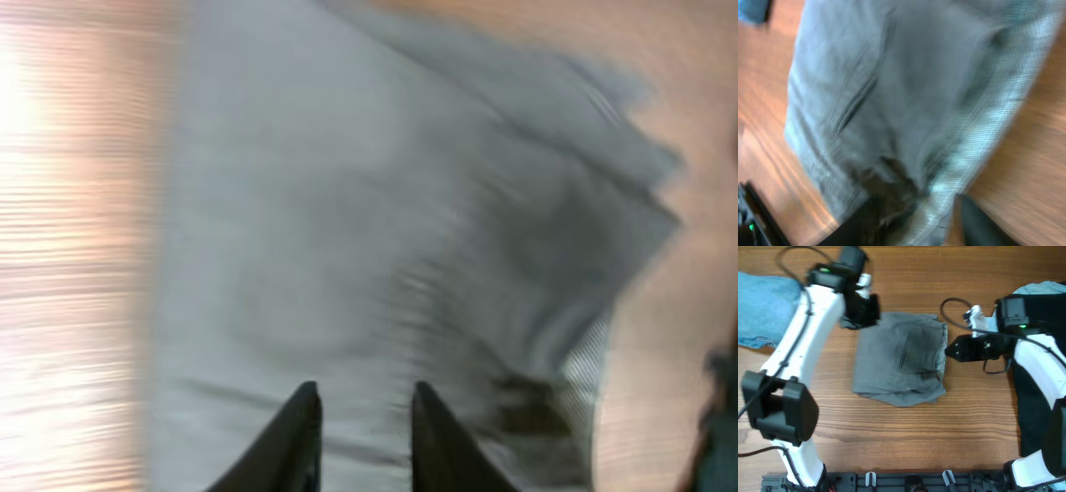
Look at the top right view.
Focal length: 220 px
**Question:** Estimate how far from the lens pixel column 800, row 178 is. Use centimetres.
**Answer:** 37.1

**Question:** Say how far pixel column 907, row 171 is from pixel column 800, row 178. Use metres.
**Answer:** 0.235

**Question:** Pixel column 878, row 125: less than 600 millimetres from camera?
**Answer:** Yes

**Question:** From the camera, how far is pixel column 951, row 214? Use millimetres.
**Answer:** 182

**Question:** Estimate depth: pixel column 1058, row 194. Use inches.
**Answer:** 5.4

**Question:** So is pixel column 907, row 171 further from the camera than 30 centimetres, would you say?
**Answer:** No

